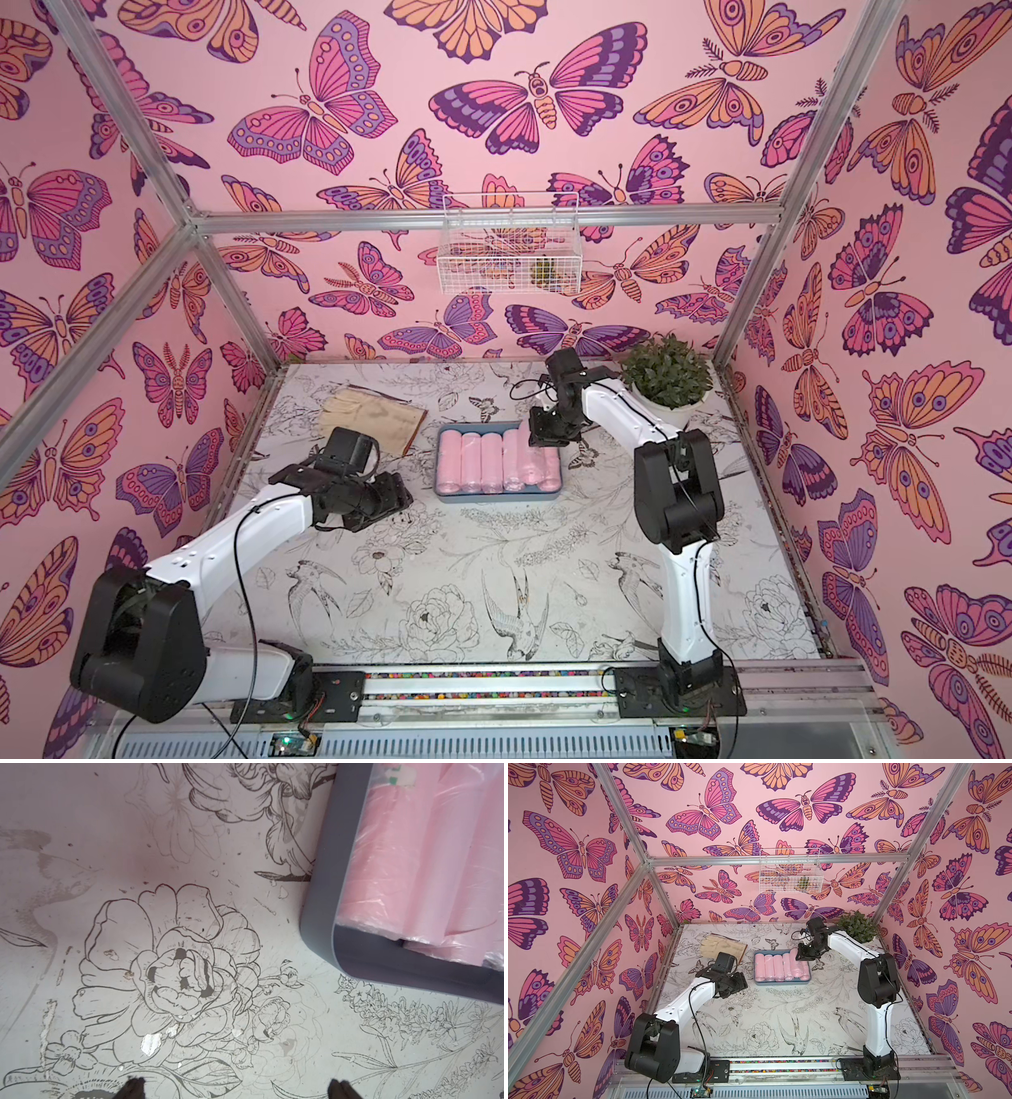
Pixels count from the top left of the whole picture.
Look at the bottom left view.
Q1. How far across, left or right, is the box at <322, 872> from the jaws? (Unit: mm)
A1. Right: 50 mm

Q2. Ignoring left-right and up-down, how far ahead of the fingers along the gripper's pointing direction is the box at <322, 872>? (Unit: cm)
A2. 10.4 cm

